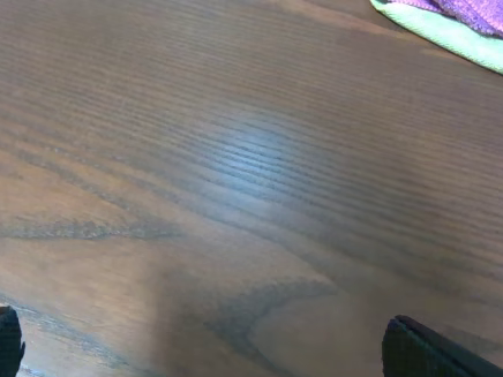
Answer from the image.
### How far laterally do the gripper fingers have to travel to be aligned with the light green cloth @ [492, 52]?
Best guess: 0.186 metres right.

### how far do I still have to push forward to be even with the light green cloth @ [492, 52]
Approximately 0.186 metres.

